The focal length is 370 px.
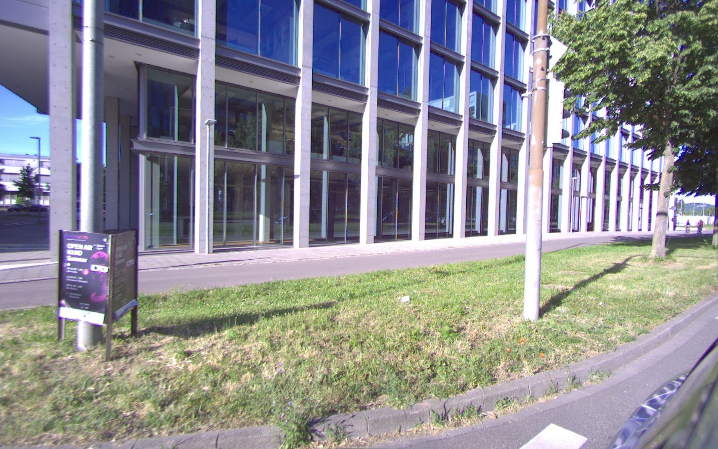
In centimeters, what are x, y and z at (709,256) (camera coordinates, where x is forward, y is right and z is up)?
(1318, 1262, -125)

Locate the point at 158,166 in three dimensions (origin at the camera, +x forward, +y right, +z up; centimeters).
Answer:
(1437, -756, 201)

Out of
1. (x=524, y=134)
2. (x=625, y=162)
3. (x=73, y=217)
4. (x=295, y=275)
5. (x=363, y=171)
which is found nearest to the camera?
(x=295, y=275)

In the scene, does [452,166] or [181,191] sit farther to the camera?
[452,166]

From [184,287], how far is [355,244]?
9925 millimetres

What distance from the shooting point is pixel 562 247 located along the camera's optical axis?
1789 cm

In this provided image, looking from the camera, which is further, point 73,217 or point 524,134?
point 524,134

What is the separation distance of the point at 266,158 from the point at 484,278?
1175cm

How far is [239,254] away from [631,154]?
148ft

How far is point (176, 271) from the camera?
9.58 m

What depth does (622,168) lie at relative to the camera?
38795 millimetres

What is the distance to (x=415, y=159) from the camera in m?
20.7

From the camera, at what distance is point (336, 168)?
62.7ft

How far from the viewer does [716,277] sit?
860 centimetres

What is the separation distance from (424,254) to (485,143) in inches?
625

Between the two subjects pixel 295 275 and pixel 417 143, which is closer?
pixel 295 275

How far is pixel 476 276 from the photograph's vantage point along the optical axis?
27.8ft

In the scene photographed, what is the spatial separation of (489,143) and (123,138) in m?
25.0

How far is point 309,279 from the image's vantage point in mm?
8981

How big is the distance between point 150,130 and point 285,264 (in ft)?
25.8

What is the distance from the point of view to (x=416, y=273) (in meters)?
9.98

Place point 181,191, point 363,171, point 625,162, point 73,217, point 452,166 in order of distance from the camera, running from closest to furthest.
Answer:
point 73,217, point 181,191, point 363,171, point 452,166, point 625,162

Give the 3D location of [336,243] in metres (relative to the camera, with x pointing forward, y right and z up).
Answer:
(18.60, -0.89, -1.09)
